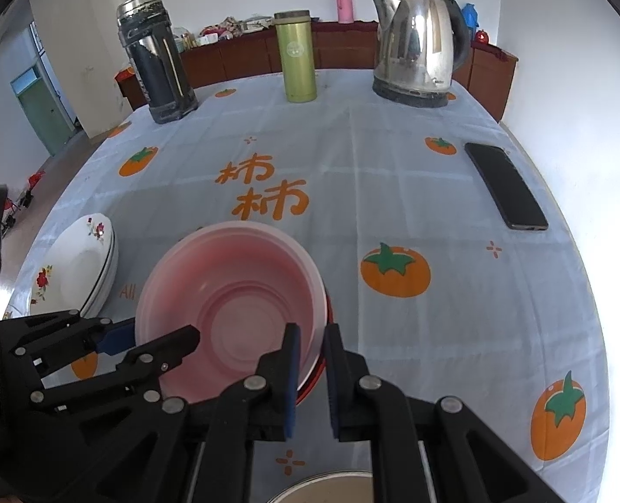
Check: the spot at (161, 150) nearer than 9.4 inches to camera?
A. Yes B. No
B.
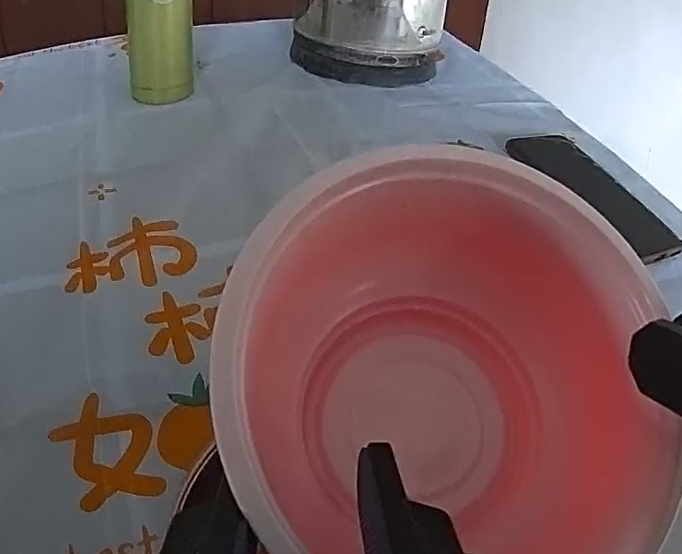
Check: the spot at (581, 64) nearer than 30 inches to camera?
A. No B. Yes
A.
